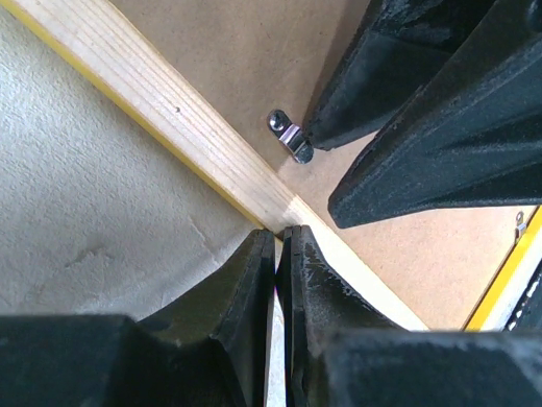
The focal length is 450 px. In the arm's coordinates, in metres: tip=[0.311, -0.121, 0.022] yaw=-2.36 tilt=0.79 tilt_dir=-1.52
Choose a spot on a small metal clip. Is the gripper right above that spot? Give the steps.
Small metal clip: pixel (287, 130)
Where the gripper would land: (258, 221)
Gap right in the picture ≈ 0.006 m
Gap up in the picture ≈ 0.033 m
Picture right, in the arm's axes = (cos(yaw), sin(yaw)) = (cos(-2.36), sin(-2.36)) = (-0.710, -0.704)
Picture up, in the arm's axes = (-sin(yaw), cos(yaw)) = (0.704, -0.710)
Move = gap right × picture right + gap up × picture up = 0.006 × (-0.710, -0.704) + 0.033 × (0.704, -0.710) = (0.019, -0.028) m
Target = tip + move = (0.311, -0.121) + (0.019, -0.028) = (0.330, -0.149) m
Length of the move = √(0.019² + (-0.028)²) = 0.034 m
Lined up (within 0.02 m)? 0.034 ≥ 0.02, so no
